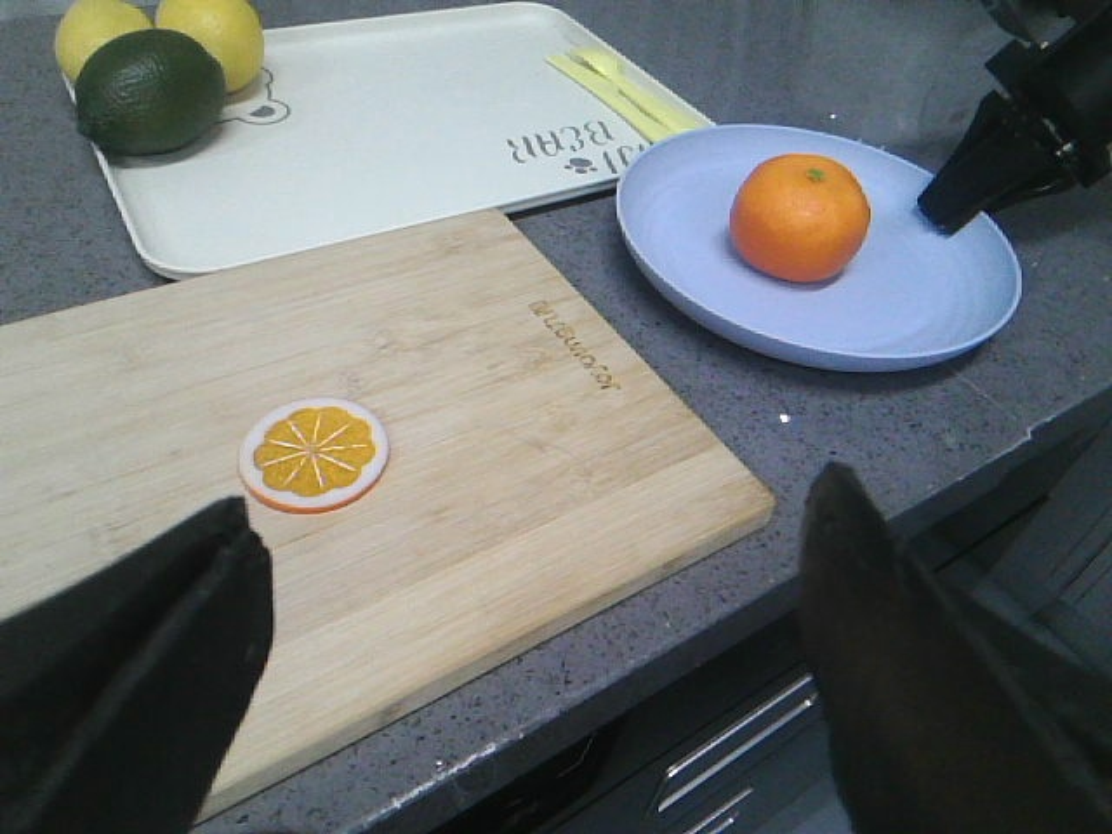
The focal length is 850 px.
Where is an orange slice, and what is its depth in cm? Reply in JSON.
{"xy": [318, 450], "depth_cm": 34.0}
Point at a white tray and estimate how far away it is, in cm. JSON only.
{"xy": [400, 120], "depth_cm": 56.9}
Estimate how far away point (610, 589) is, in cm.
31.5
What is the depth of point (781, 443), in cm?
39.1
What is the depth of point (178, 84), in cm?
47.5
